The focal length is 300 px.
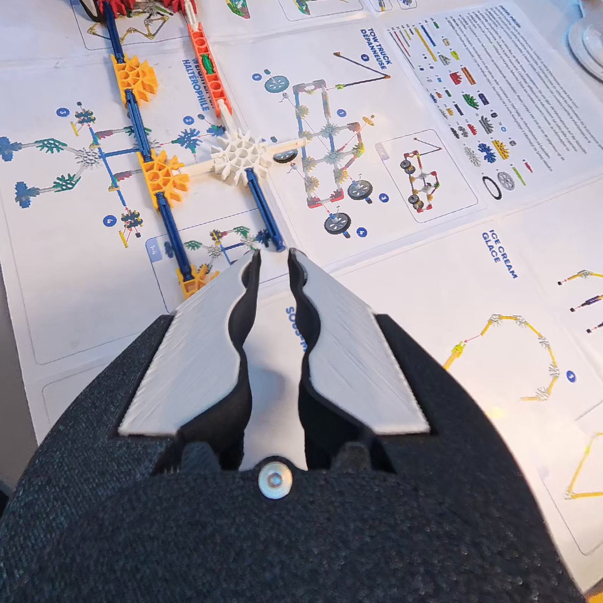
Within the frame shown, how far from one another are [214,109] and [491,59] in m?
0.240

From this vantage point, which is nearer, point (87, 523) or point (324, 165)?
point (87, 523)

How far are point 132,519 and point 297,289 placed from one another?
0.285ft

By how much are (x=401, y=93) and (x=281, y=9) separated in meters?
0.114

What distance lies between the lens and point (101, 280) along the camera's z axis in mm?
149

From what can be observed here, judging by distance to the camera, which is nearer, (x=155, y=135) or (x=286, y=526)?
(x=286, y=526)

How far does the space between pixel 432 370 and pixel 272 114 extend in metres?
0.193

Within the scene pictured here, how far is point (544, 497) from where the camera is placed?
17.3 cm

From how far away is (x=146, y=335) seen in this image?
0.084 metres

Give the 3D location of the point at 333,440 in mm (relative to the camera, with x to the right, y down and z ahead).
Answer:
(7, 33, 75)

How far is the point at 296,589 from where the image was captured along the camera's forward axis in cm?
4.3

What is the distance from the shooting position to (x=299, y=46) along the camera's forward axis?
216 millimetres

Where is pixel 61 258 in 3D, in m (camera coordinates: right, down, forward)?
(-0.125, -0.023, 0.146)

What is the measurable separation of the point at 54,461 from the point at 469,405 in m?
0.087

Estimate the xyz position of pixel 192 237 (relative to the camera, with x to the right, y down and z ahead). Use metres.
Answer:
(-0.062, -0.037, 0.166)

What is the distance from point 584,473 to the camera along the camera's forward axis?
181 mm

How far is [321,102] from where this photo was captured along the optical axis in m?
0.208

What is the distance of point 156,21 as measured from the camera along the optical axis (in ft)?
0.635

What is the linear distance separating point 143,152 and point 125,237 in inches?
2.06

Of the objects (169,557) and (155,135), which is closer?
(169,557)

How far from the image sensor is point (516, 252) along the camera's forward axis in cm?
21.2
